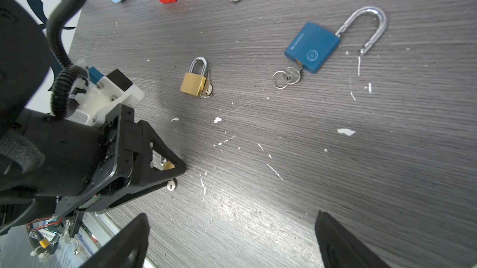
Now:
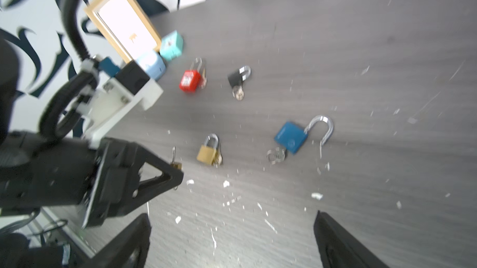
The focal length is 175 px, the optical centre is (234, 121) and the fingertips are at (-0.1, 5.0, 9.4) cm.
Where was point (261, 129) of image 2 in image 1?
[267, 41]
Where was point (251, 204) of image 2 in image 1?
[249, 145]
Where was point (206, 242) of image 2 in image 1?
[194, 187]
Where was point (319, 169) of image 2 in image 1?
[354, 93]
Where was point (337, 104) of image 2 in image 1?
out of view
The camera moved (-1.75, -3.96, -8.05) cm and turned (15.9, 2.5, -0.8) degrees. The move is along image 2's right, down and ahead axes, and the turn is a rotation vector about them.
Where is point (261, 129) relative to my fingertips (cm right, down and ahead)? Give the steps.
In image 1: (267, 41)
Lens distortion: small, but non-square pixels can throw off triangulation
Depth: about 30.5 cm
Right of the camera: about 4.7 cm
Down from the camera: about 1.2 cm
Offset = (right, down, depth) - fingertips = (4.7, 1.2, 30.5) - (-0.1, 5.0, 9.4) = (4.8, -3.8, 21.1) cm
Between the fingers? no
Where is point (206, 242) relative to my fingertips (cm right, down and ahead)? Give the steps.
In image 1: (194, 187)
Lens distortion: small
Corrected for the turn = (194, 187) rotated by (-15.9, -2.5, 0.8) degrees = (177, 251)
Parallax in x = 177 - 206 = -29 px
Pixels from centre = 177 - 234 = -57 px
Depth = (focal length * move right - pixels from centre * move ahead) / parallax = (175 * (-1.75) - (-57) * (-8.05)) / (-29) = (-306.25 - 458.85) / (-29) = -765.1 / (-29) = 26.4 cm
Right of the camera: about -4.2 cm
Down from the camera: about 17.0 cm
Offset = (right, down, depth) - fingertips = (-4.2, 17.0, 26.4) - (-0.1, 5.0, 9.4) = (-4.1, 12.0, 17.0) cm
Between the fingers? no
